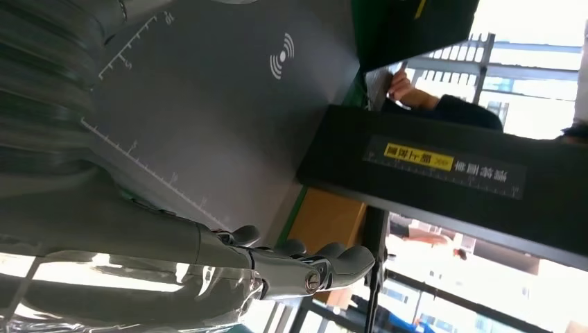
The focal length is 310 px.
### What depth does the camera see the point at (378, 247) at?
548 mm.

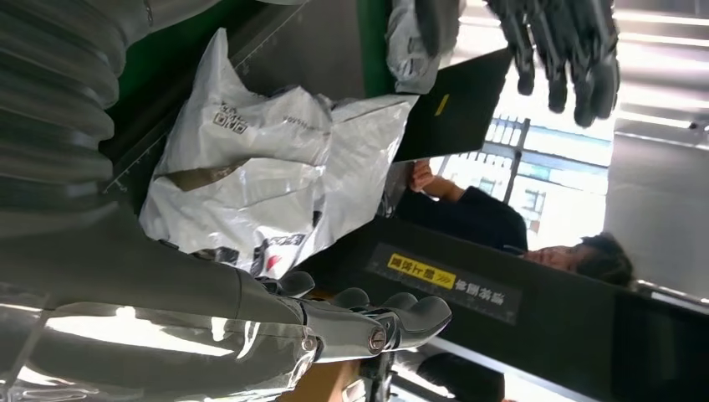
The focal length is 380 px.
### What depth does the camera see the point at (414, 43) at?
655 mm.

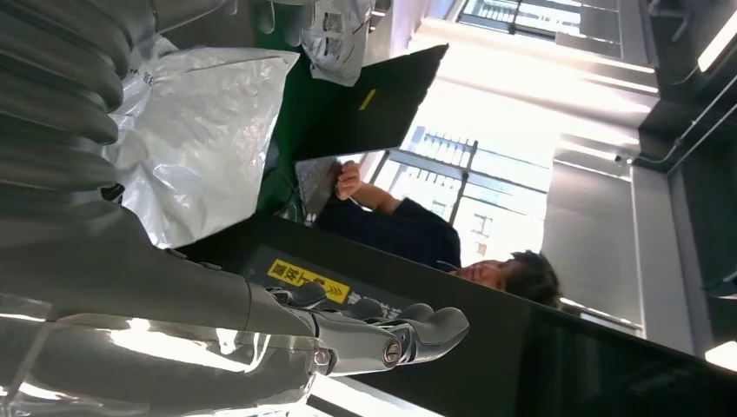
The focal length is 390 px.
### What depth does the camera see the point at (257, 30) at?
459 mm.

